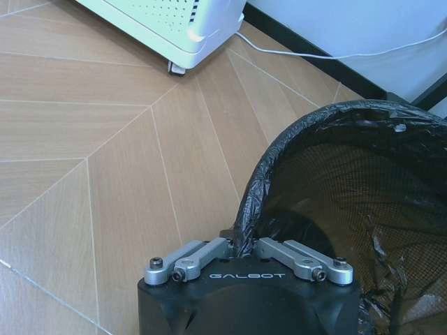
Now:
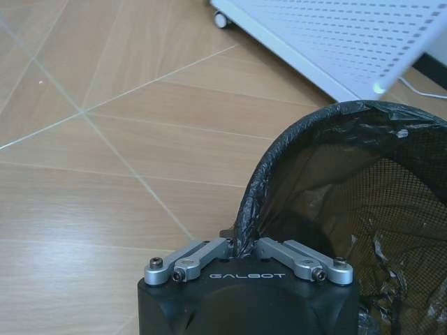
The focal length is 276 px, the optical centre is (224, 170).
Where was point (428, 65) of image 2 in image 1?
[262, 22]
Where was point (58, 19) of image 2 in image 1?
out of view
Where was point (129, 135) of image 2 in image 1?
out of view
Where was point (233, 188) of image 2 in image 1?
[20, 159]
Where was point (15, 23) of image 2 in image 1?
out of view
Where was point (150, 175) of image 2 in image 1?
out of view
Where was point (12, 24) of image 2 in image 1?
out of view
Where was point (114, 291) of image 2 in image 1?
out of view
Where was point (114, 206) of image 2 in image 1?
out of view
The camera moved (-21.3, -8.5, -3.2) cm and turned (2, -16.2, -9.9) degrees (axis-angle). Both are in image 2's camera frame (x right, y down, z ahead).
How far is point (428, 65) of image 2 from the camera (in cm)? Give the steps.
In image 1: (262, 22)
Lens distortion: small
Corrected for the turn = (262, 22) rotated by (-2, 16.2, 9.9) degrees = (372, 37)
Disparity in x = 372 - 428 = -56 px
Pixels from centre = 372 - 224 = 148 px
Depth = (focal length × move right - pixels from centre × move ahead) / disparity = (276 × (-21.3) - 148 × (-3.2)) / (-56) = (-5878.8 - (-473.6)) / (-56) = -5405.2 / (-56) = 96.5 cm
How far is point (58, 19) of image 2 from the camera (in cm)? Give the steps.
In image 1: out of view, so can't triangulate
Estimated depth ≈ 72.7 cm
